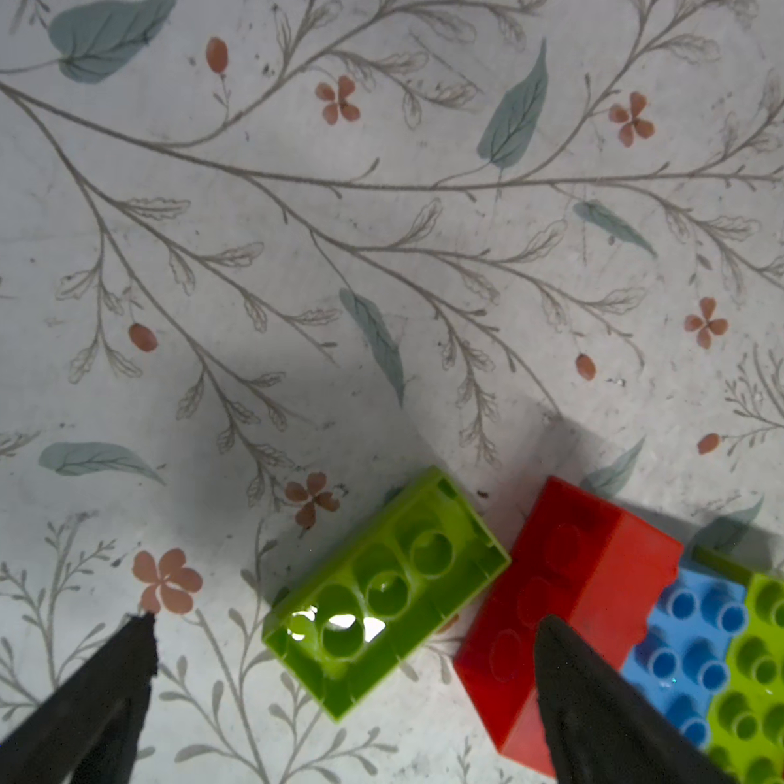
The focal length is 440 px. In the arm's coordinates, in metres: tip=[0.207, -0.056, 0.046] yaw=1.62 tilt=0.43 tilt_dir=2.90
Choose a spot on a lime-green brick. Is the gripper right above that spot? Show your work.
Lime-green brick: at (426, 556)
Where the gripper would land: (329, 585)
Offset right in the picture ≈ 0.026 m
Offset up in the picture ≈ 0.006 m
Picture right, in the arm's axes = (cos(yaw), sin(yaw)) = (cos(1.62), sin(1.62)) = (-0.049, 0.999)
Picture up, in the arm's axes = (-sin(yaw), cos(yaw)) = (-0.999, -0.049)
Move = offset right * picture right + offset up * picture up = 0.026 * (-0.049, 0.999) + 0.006 * (-0.999, -0.049) = (-0.007, 0.026) m
Goal = tip + move = (0.207, -0.056) + (-0.007, 0.026) = (0.200, -0.030) m
Distance to move = sqrt((-0.007)^2 + 0.026^2) = 0.027 m
Lined up (within 0.02 m)? 0.027 >= 0.02, so no
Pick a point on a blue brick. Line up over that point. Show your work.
Blue brick: at (675, 668)
Where the gripper would land: (329, 585)
Offset right in the picture ≈ 0.091 m
Offset up in the picture ≈ -0.022 m
Picture right, in the arm's axes = (cos(yaw), sin(yaw)) = (cos(1.62), sin(1.62)) = (-0.049, 0.999)
Picture up, in the arm's axes = (-sin(yaw), cos(yaw)) = (-0.999, -0.049)
Move = offset right * picture right + offset up * picture up = 0.091 * (-0.049, 0.999) + (-0.022) * (-0.999, -0.049) = (0.018, 0.092) m
Goal = tip + move = (0.207, -0.056) + (0.018, 0.092) = (0.225, 0.036) m
Distance to move = sqrt(0.018^2 + 0.092^2) = 0.094 m
Lined up to begin with (within 0.02 m)? 0.094 >= 0.02, so no
